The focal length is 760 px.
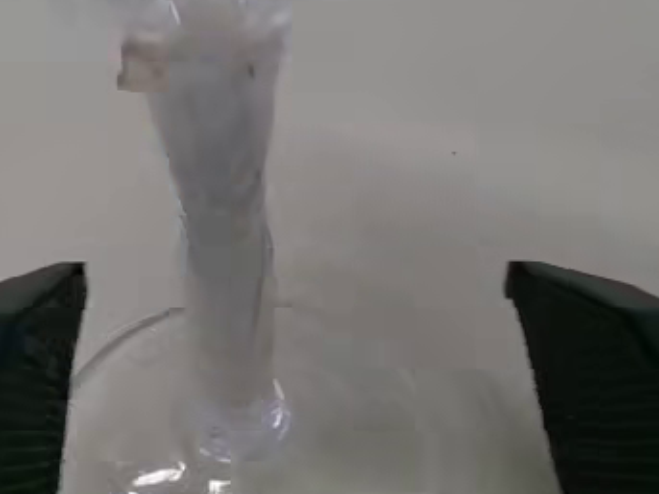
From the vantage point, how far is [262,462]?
14.1cm

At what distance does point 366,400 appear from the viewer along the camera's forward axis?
0.15 m

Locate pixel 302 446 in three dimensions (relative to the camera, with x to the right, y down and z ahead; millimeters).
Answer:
(-5, 37, 143)

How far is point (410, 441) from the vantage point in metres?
0.14

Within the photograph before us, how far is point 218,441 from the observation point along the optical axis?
0.14 m

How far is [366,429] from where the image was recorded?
0.477 ft

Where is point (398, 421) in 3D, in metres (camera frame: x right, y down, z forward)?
(0.012, 0.033, 0.147)

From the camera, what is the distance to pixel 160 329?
15.6 cm

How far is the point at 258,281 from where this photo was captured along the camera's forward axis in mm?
128

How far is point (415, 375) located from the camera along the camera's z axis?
153mm

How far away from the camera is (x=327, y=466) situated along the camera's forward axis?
0.462 ft

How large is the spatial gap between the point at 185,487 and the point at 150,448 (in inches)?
0.39

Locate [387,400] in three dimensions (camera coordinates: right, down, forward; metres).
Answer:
(0.010, 0.029, 0.149)

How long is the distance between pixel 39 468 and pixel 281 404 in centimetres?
7.6
